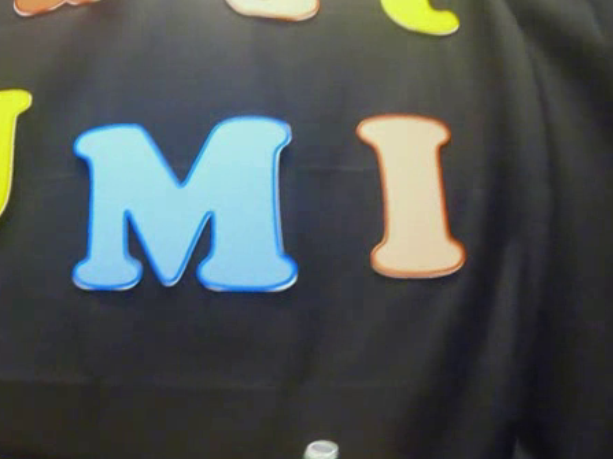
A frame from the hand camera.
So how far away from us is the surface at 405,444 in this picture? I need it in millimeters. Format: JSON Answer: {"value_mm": 691}
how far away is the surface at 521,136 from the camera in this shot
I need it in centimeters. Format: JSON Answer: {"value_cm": 78.0}
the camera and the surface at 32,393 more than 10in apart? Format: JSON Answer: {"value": true}
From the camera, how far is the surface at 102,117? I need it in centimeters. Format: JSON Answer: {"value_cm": 64.8}
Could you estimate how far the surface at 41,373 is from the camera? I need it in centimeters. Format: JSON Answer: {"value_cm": 58.3}
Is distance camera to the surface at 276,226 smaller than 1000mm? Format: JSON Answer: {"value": true}
